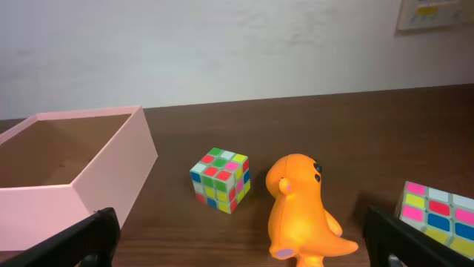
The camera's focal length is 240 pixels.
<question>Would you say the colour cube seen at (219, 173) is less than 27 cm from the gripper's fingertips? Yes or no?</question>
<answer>yes</answer>
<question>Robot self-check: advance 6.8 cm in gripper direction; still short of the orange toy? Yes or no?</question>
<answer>yes</answer>
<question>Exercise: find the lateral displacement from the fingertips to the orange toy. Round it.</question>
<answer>6 cm to the right</answer>
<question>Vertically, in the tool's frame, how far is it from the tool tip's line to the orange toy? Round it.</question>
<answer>10 cm down</answer>
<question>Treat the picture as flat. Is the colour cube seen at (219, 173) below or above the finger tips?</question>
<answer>above</answer>
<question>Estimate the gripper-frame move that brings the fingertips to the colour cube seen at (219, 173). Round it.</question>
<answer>2 cm to the left; 10 cm down; 18 cm forward</answer>
